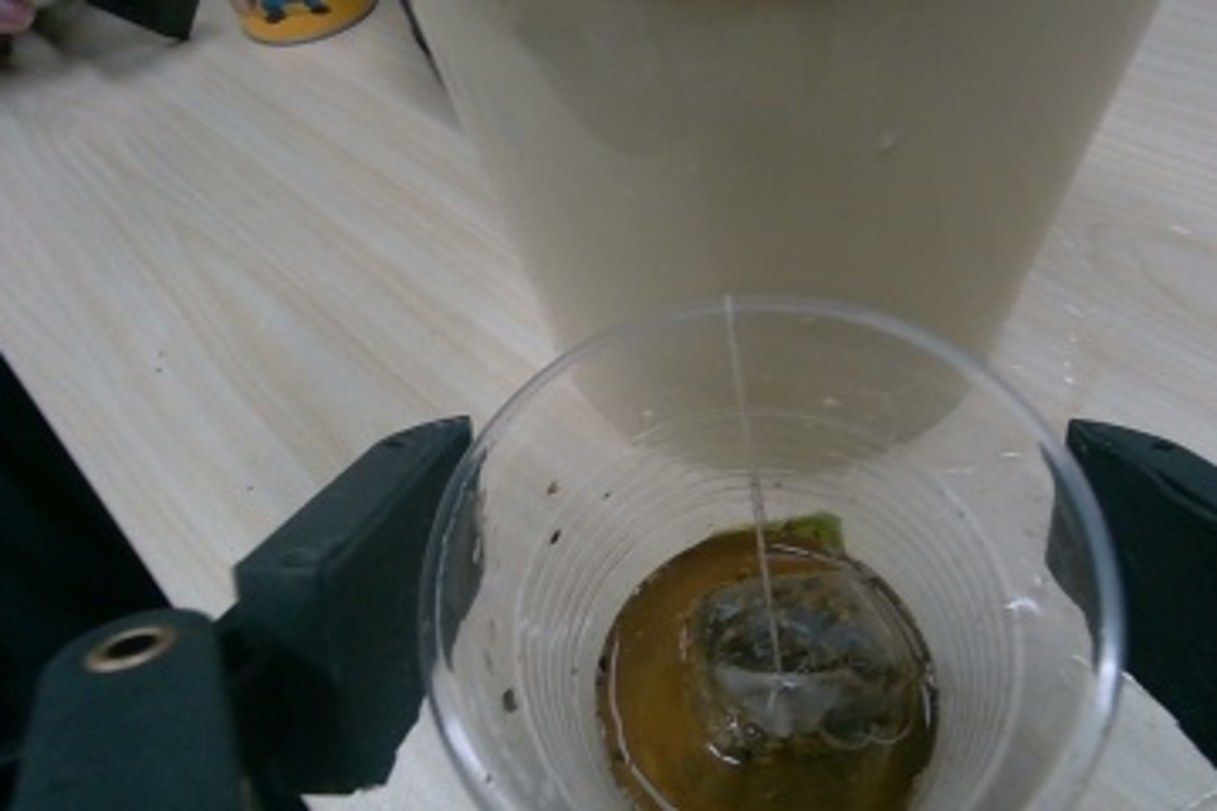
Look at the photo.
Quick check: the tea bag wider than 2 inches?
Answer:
No.
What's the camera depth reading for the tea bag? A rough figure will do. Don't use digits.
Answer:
Five inches.
